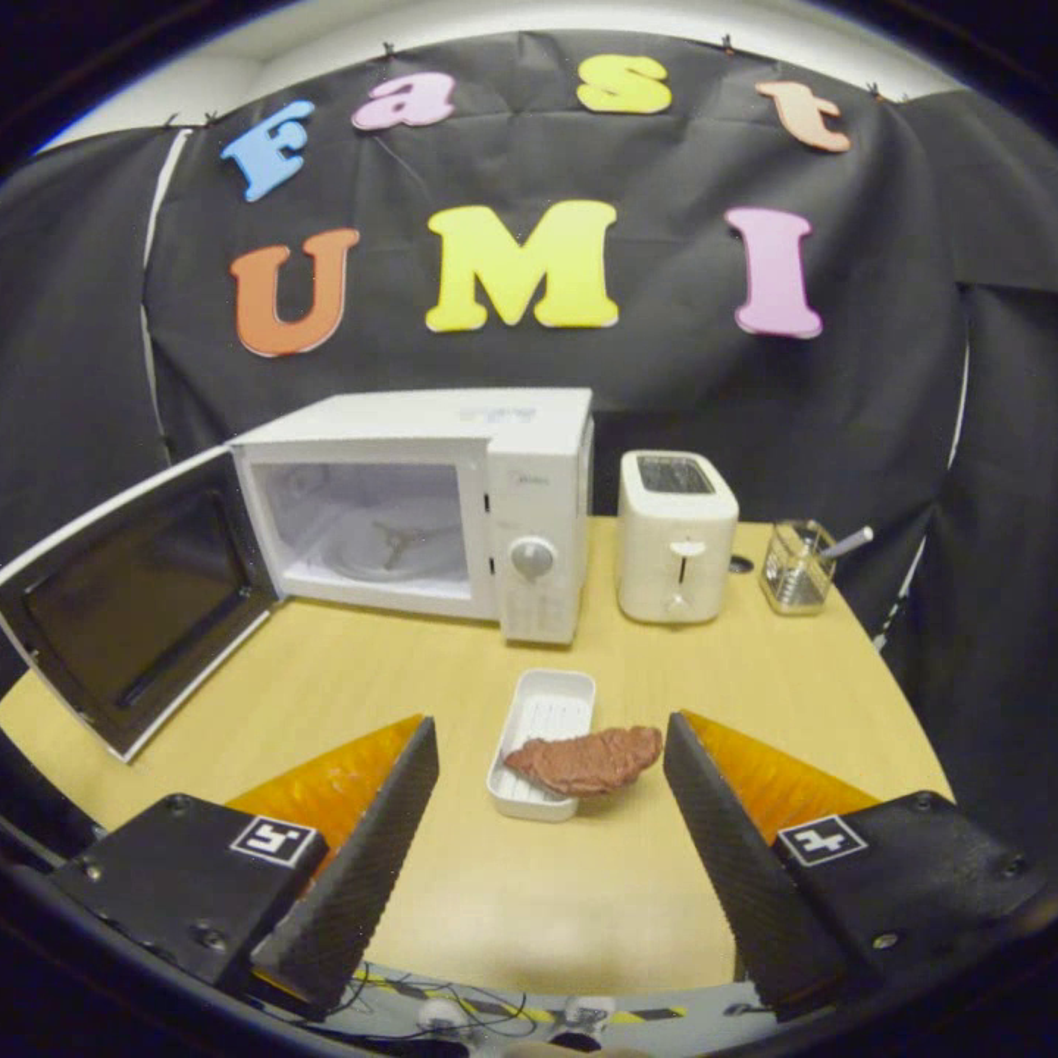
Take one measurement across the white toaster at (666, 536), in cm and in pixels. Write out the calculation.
True size ≈ 12.8 cm
Opposite edges: (618, 534), (731, 540)
Apparent size = √((731 − 618)² + (540 − 534)²) = 113 px
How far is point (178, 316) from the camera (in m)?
0.647
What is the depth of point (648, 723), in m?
0.407
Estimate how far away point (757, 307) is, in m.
0.693
